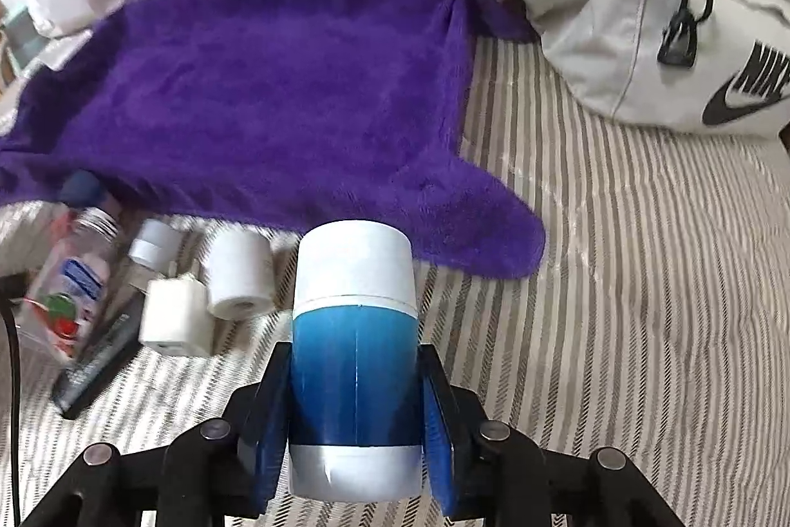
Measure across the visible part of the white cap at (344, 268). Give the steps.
Physical size ~ 3.4 cm
Endpoints: (297, 268), (413, 268)
Size in pixels = 413 - 297 = 116 px
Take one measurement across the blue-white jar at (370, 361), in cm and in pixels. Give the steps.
Physical size ~ 3.3 cm
Endpoints: (291, 361), (416, 361)
Size in pixels = 416 - 291 = 125 px
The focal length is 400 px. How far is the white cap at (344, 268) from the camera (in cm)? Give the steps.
Depth = focal length * physical size / size in pixels = 400 * 3.4 / 116 = 11.7 cm
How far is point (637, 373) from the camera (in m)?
0.143
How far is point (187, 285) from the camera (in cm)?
15.8
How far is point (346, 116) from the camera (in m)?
0.220
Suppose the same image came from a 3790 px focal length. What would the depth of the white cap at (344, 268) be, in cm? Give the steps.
Depth = focal length * physical size / size in pixels = 3790 * 3.4 / 116 = 111.1 cm
